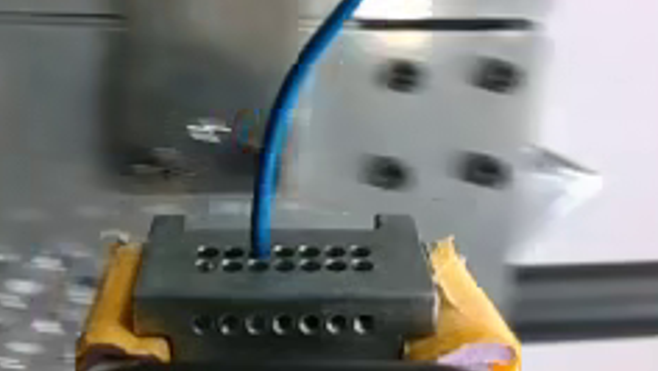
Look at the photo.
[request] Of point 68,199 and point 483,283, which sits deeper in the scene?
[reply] point 483,283
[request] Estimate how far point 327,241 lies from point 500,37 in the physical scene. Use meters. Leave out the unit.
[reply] 0.143
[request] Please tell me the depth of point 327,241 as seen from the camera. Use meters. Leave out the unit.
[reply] 0.128
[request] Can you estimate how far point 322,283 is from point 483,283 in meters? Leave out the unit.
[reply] 0.165
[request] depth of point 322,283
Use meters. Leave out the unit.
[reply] 0.117
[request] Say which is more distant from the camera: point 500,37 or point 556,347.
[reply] point 556,347
